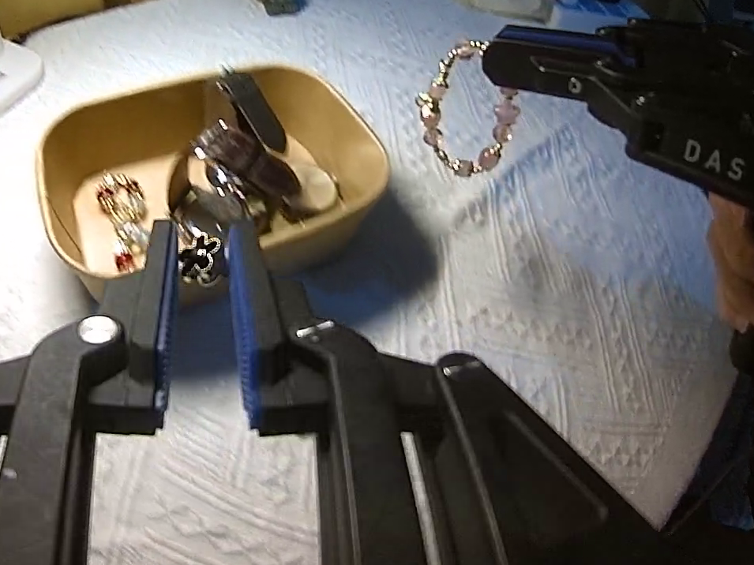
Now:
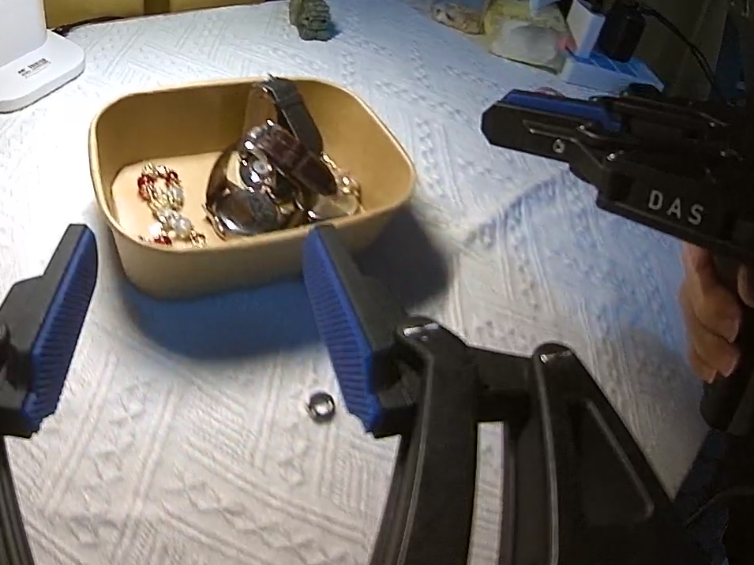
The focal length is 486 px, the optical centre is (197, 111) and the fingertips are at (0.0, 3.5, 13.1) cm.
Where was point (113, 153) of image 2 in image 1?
[66, 170]
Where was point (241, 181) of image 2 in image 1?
[206, 182]
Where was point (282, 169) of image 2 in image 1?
[238, 177]
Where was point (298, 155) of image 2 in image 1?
[253, 158]
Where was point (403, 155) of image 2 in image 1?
[375, 139]
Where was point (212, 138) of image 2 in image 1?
[175, 137]
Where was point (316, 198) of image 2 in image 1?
[278, 200]
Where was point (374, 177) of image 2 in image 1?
[347, 165]
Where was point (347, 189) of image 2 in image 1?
[321, 181]
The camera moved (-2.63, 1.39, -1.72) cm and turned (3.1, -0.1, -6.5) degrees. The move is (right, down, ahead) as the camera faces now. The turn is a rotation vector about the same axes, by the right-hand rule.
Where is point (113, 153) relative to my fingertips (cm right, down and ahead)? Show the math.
Same point in image 1: (66, 170)
Lens distortion: small
With the camera's turn undone = (66, 170) rotated by (-3.1, 0.1, 6.5) degrees = (59, 181)
Parallax in x = 59 - 113 = -54 px
Pixels from centre = 59 - 197 = -138 px
Depth = (focal length · move right - pixels from centre · move ahead) / parallax = (486 · (-2.63) - (-138) · (-1.72)) / (-54) = (-1278.18 - 237.36) / (-54) = -1515.54 / (-54) = 28.1 cm
Right of the camera = (x - centre x) · depth / focal length = (113 - 197) · 28.1 / 486 = -4.9 cm
Down from the camera = (y - centre y) · depth / focal length = (153 - 111) · 28.1 / 486 = 2.4 cm
Offset = (right, down, depth) - fingertips = (-4.9, 2.4, 28.1) - (0.0, 3.5, 13.1) = (-4.9, -1.1, 15.0) cm
If I closed now, would that point be between the fingertips? no
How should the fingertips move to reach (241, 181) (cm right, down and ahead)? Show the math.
Same point in image 1: (206, 182)
Lens distortion: small
With the camera's turn undone = (206, 182) rotated by (-3.1, 0.1, 6.5) degrees = (197, 210)
Parallax in x = 197 - 241 = -44 px
Pixels from centre = 197 - 197 = 0 px
Depth = (focal length · move right - pixels from centre · move ahead) / parallax = (486 · (-2.63) - 0 · (-1.72)) / (-44) = (-1278.18 - 0) / (-44) = -1278.18 / (-44) = 29.0 cm
Right of the camera = (x - centre x) · depth / focal length = (241 - 197) · 29.0 / 486 = 2.6 cm
Down from the camera = (y - centre y) · depth / focal length = (181 - 111) · 29.0 / 486 = 4.2 cm
Offset = (right, down, depth) - fingertips = (2.6, 4.2, 29.0) - (0.0, 3.5, 13.1) = (2.6, 0.7, 15.9) cm
If I closed now, would that point be between the fingertips? no
